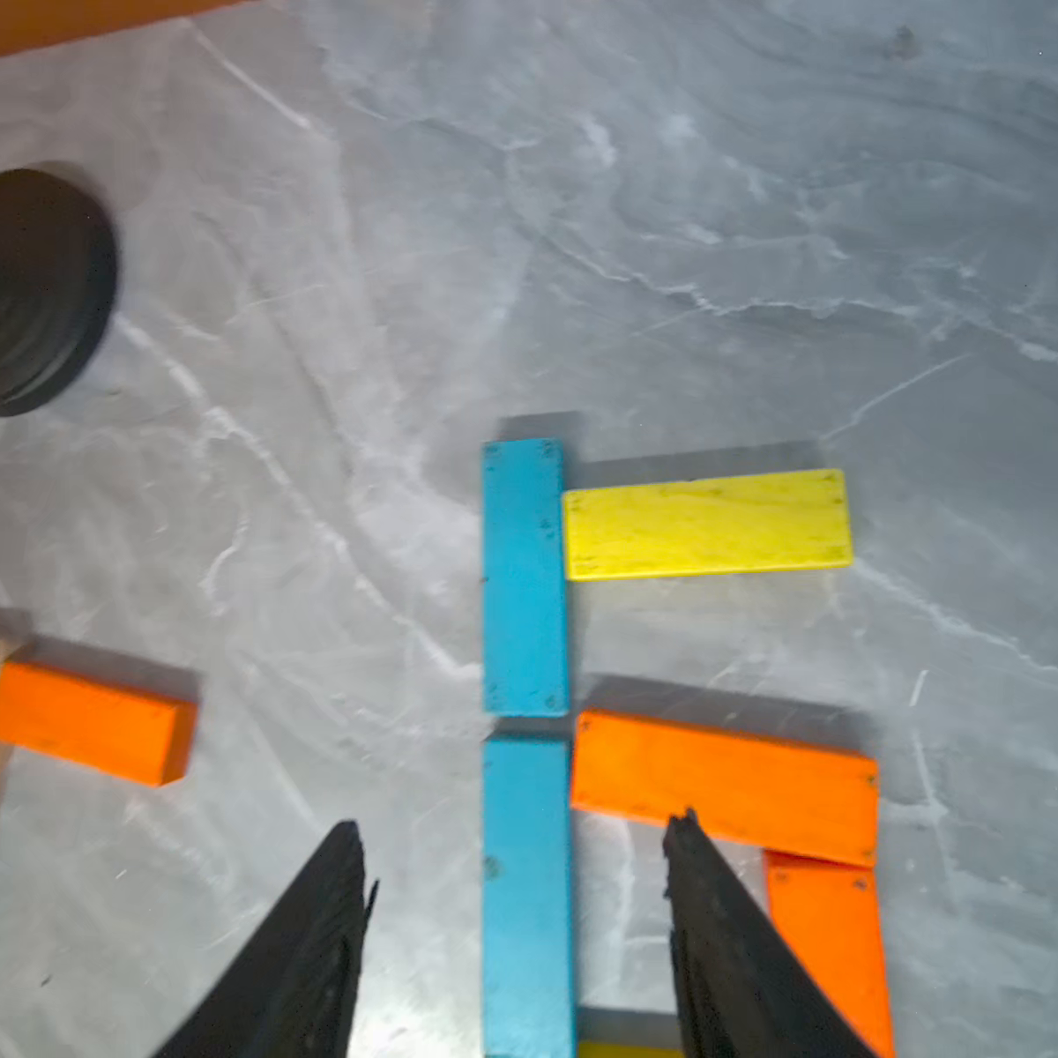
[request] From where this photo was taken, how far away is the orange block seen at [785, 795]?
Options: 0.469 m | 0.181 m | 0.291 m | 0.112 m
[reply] 0.181 m
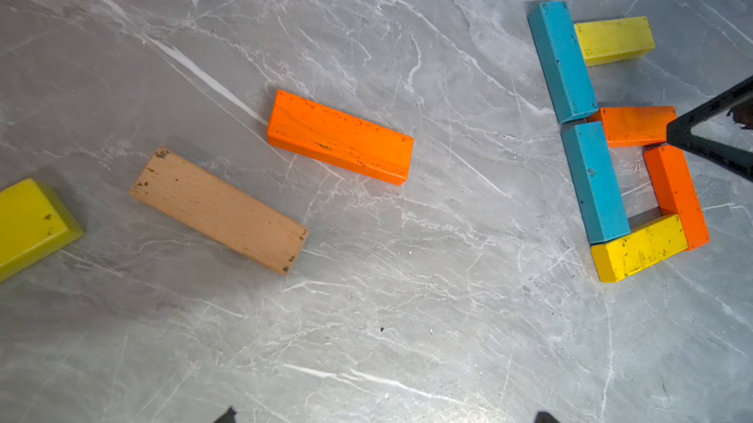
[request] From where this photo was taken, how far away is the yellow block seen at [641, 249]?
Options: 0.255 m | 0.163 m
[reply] 0.255 m
